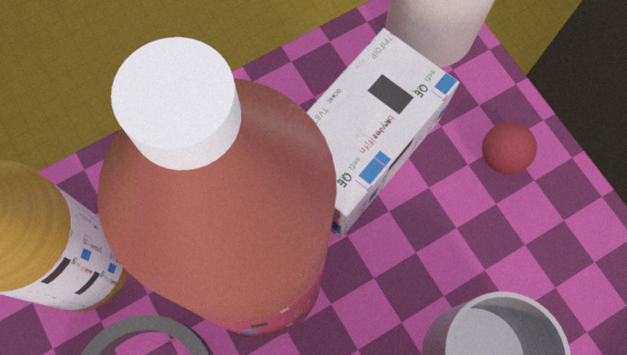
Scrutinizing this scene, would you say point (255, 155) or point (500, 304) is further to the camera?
point (500, 304)

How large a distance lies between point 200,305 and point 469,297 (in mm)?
282

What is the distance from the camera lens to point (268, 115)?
0.190 m

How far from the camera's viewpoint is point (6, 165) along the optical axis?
0.315m

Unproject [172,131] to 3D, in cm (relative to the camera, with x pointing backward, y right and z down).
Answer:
(-14.4, -3.4, -1.1)

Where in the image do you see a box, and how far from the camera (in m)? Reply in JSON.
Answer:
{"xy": [378, 120], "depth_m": 0.406}

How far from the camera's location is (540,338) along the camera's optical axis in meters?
0.390

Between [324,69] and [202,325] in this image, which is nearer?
[202,325]

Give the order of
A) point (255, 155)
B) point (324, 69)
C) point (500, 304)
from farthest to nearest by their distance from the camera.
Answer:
point (324, 69)
point (500, 304)
point (255, 155)

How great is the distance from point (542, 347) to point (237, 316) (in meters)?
0.233

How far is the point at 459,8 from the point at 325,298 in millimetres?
226

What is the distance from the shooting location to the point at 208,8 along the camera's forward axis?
1262 millimetres

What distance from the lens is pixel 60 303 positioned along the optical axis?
38.6cm

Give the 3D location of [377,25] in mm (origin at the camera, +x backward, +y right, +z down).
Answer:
(-509, 54, -128)

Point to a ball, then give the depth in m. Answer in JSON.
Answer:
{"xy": [509, 148], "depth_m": 0.437}

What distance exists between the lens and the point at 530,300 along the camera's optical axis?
0.366m

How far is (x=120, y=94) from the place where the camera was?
0.482 feet

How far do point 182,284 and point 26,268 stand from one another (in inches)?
5.78

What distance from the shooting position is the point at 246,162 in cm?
17.3
